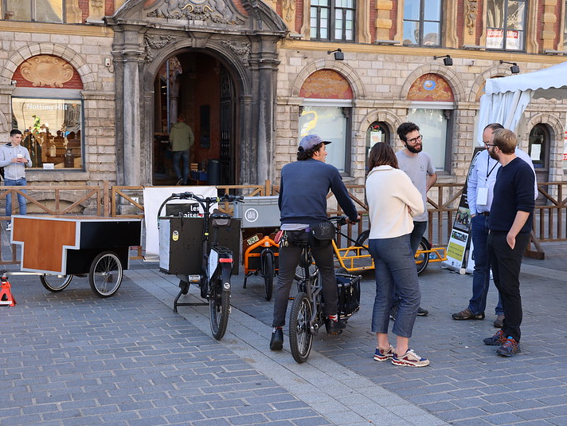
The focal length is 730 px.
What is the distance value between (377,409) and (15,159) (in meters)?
10.4

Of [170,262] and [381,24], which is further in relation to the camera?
[381,24]

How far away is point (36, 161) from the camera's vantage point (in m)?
16.9

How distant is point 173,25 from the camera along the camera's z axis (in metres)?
17.2

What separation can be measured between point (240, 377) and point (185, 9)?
43.8ft

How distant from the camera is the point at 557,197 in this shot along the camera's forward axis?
13.6 metres

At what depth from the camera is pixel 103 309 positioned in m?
7.98

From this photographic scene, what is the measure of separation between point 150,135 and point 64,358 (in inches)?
482

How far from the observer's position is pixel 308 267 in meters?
6.31

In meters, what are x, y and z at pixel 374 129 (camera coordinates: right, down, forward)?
(2.48, -2.27, 20.00)

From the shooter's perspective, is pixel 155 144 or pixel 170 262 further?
pixel 155 144

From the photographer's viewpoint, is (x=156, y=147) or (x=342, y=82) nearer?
(x=342, y=82)

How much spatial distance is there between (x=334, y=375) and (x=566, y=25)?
19.2m

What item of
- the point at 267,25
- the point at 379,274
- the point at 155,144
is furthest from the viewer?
the point at 155,144

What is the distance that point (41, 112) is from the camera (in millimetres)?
16755

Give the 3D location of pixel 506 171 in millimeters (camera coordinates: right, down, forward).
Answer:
(1930, -363, 6378)

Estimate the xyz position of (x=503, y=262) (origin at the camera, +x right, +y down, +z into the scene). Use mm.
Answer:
(1921, 434, 6417)

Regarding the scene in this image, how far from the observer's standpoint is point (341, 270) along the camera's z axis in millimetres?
7661

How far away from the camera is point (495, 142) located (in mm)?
6354

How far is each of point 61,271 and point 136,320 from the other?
137 cm

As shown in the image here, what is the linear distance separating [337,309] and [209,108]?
1648 cm

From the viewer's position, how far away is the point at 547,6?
2134 centimetres

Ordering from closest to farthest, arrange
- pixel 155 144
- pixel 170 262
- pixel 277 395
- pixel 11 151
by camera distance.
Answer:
pixel 277 395, pixel 170 262, pixel 11 151, pixel 155 144
